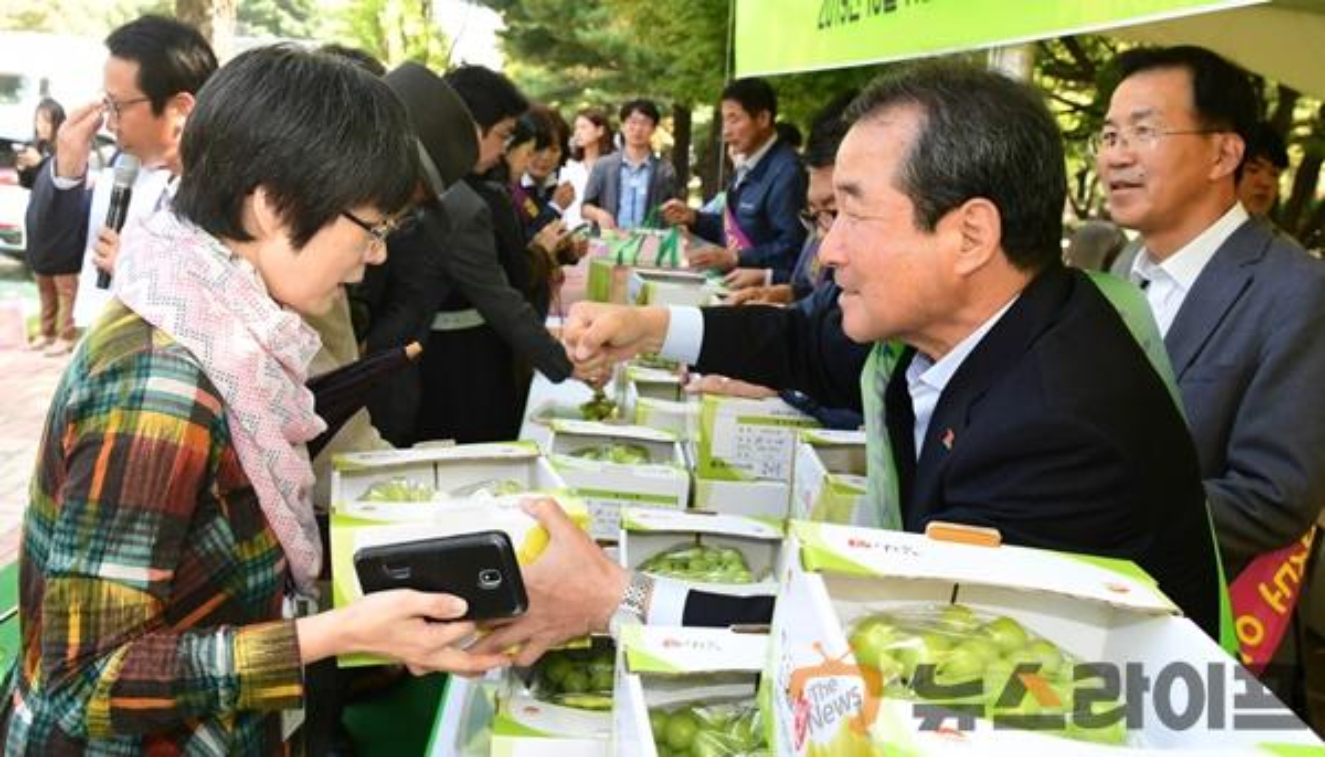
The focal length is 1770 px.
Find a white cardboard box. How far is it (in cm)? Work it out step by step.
Position in the image: (444, 468)
Edge pixels: (332, 473), (550, 466)
Size in the image = √((550 - 332)² + (473 - 466)²) = 218 px
True size ≈ 28.6 cm
Distance = focal length × true size / size in the image = 1770 × 28.6 / 218 = 232.2 cm
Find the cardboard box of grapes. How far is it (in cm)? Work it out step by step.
Position in the image: (429, 526)
Edge pixels: (332, 557), (581, 502)
Size in the image = √((581 - 332)² + (557 - 502)²) = 255 px
True size ≈ 28.1 cm
Distance = focal length × true size / size in the image = 1770 × 28.1 / 255 = 195.0 cm
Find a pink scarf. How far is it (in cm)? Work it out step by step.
Position in the image: (235, 365)
Edge pixels: (160, 210), (319, 568)
Size in the image = √((319 - 160)² + (568 - 210)²) = 392 px
True size ≈ 39.9 cm
Distance = focal length × true size / size in the image = 1770 × 39.9 / 392 = 180.2 cm
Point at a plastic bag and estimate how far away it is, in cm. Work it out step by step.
Position in the image: (983, 672)
Edge pixels: (851, 627), (1122, 718)
Size in the image = √((1122 - 851)² + (718 - 627)²) = 286 px
True size ≈ 24.4 cm
Distance = focal length × true size / size in the image = 1770 × 24.4 / 286 = 151.0 cm
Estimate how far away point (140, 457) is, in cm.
170.5
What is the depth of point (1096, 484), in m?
1.79
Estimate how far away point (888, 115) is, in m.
1.97
